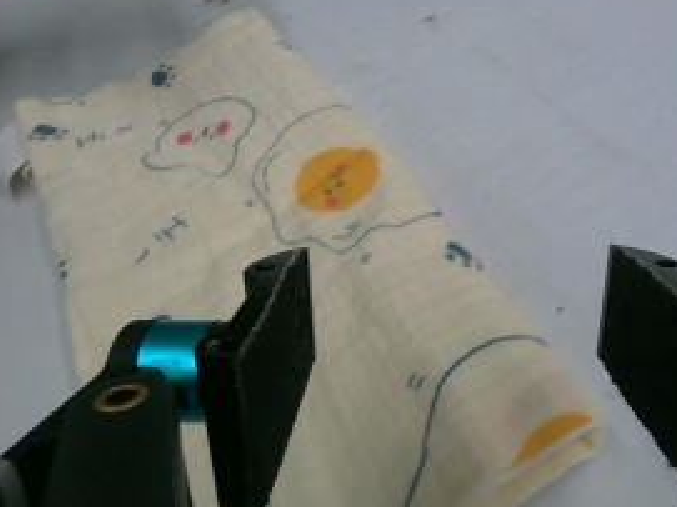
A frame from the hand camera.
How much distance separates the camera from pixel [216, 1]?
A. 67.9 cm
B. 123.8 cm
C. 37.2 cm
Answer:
C
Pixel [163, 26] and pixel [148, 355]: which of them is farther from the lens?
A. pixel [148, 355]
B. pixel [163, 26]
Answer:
B
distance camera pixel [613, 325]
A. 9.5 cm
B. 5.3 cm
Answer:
A
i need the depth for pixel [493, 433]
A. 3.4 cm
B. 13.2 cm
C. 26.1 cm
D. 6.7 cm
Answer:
B
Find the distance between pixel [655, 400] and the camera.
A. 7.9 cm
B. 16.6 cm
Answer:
A
